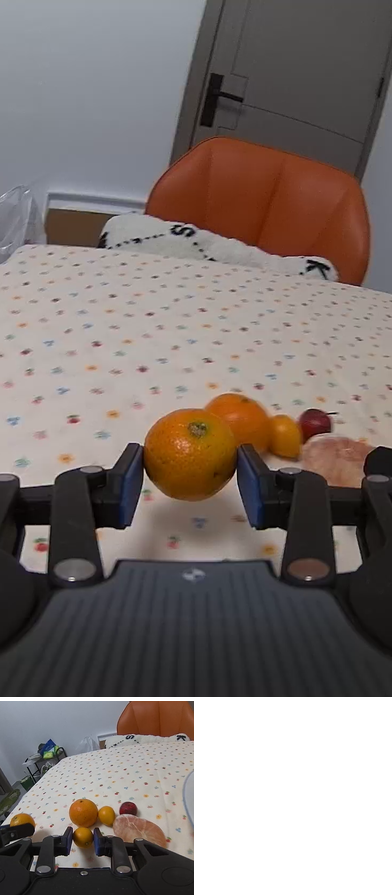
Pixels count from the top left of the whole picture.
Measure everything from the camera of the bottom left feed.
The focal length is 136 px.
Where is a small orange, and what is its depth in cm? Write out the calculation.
Pixel: (83, 837)
Endpoints: (82, 848), (83, 827)
Size in the image = sqrt((83 - 82)**2 + (848 - 827)**2) = 21 px
Physical size ~ 2.1 cm
Distance from the camera = focal length * physical size / size in the image = 136 * 2.1 / 21 = 13.6 cm
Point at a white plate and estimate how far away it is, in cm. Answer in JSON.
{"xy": [189, 804], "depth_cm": 11.8}
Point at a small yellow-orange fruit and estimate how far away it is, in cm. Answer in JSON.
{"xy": [106, 815], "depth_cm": 17.8}
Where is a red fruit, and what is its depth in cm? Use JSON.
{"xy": [128, 808], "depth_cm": 17.4}
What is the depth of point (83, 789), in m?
0.28
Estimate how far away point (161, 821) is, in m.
0.16
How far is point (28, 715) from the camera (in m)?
1.61
